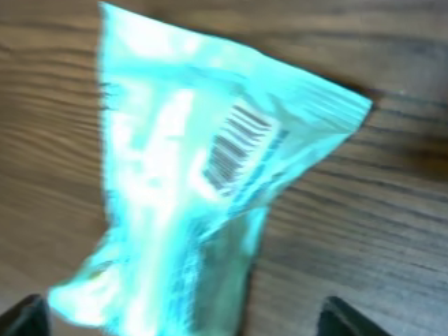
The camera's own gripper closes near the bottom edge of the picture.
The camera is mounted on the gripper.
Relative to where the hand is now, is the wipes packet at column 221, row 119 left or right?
Confirmed: right.

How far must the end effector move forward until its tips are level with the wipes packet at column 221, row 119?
Roughly 4.6cm ahead of the tips.

